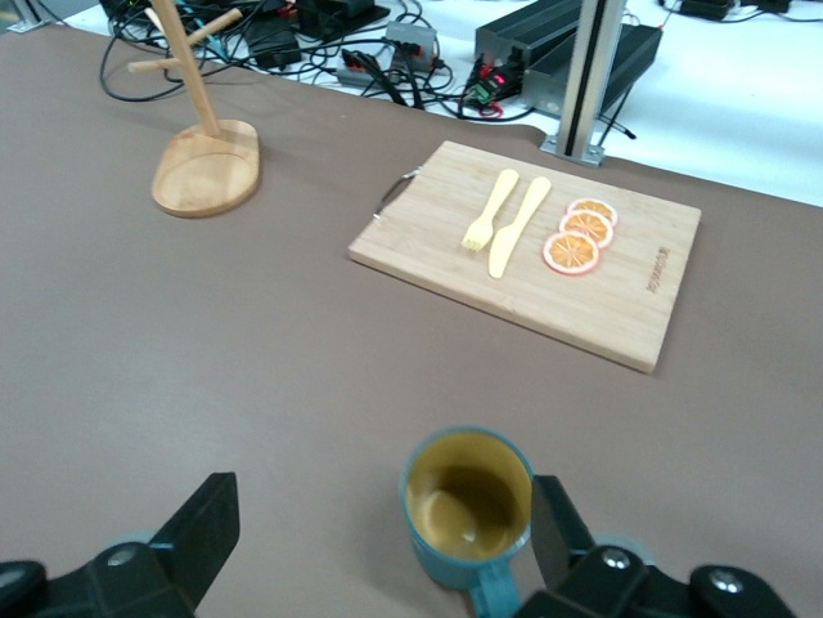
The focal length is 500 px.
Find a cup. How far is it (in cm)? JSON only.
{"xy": [467, 479], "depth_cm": 36.9}
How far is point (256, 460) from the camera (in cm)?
41.2
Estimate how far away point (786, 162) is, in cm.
65.6
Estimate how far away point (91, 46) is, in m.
0.971
